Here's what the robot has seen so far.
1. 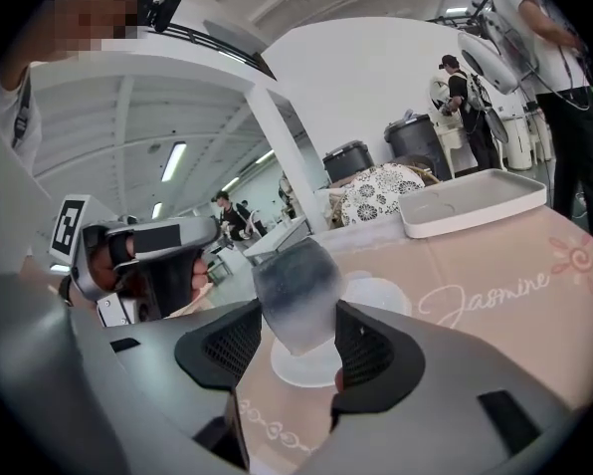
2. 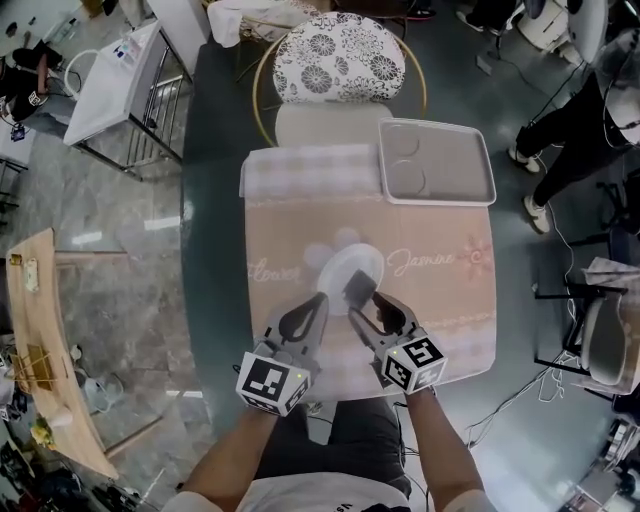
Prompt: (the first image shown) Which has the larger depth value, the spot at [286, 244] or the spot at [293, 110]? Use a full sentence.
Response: Out of the spot at [286, 244] and the spot at [293, 110], the one further from the camera is the spot at [293, 110].

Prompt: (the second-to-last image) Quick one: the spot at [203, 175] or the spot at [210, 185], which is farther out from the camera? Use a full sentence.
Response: Seen from the camera, of the spot at [210, 185] and the spot at [203, 175] the further one is the spot at [210, 185].

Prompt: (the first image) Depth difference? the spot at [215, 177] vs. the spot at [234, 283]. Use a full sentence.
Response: The spot at [215, 177] is farther from the camera than the spot at [234, 283] by 1.33 m.

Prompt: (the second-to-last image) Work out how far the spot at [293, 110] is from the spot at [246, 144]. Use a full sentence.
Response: distance from the spot at [293, 110] to the spot at [246, 144] is roughly 1.74 m

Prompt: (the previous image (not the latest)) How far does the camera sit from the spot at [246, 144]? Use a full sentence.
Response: The distance from the camera to the spot at [246, 144] comes out to 3.55 m.

